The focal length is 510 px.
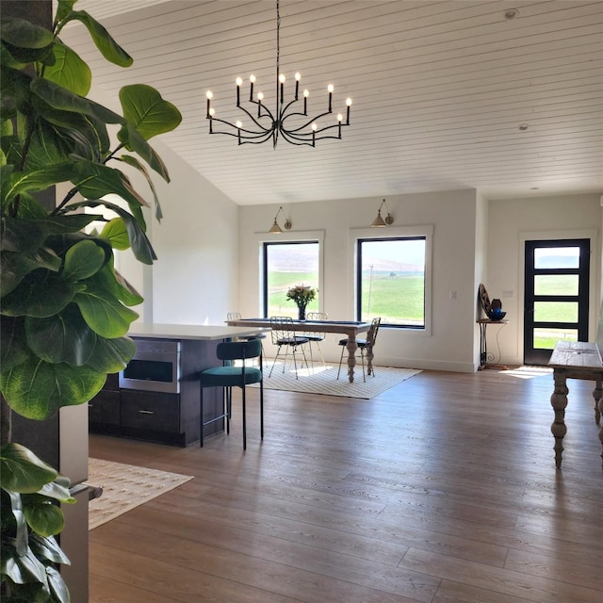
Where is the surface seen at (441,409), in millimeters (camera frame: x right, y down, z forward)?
(1408, 1085, 5156)

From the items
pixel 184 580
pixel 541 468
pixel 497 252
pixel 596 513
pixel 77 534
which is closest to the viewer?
pixel 77 534

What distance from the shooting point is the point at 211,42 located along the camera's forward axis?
197 inches

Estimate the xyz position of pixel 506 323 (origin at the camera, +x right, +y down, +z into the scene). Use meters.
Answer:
(3.16, 0.34, 7.90)

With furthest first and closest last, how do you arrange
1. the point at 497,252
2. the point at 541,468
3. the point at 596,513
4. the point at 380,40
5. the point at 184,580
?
1. the point at 497,252
2. the point at 380,40
3. the point at 541,468
4. the point at 596,513
5. the point at 184,580

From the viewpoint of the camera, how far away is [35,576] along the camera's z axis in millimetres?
750

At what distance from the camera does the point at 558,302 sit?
778 cm

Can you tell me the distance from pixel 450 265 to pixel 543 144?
84.8 inches

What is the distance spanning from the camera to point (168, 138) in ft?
22.8

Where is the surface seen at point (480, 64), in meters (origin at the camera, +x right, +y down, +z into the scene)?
(1.63, -2.17, 4.68)

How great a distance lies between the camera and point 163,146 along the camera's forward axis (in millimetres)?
7164

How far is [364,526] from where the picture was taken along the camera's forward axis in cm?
262

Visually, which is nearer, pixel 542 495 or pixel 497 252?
pixel 542 495

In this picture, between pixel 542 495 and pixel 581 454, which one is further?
pixel 581 454

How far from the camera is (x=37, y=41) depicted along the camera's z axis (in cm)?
71

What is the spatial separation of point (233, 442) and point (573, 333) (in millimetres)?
5879

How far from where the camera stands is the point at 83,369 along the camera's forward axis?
0.85m

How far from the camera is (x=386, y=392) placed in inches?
236

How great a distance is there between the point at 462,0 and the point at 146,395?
4.00 m

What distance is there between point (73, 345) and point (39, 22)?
945mm

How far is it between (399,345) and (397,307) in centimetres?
62

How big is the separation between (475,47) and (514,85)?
666 mm

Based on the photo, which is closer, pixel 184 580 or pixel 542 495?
pixel 184 580
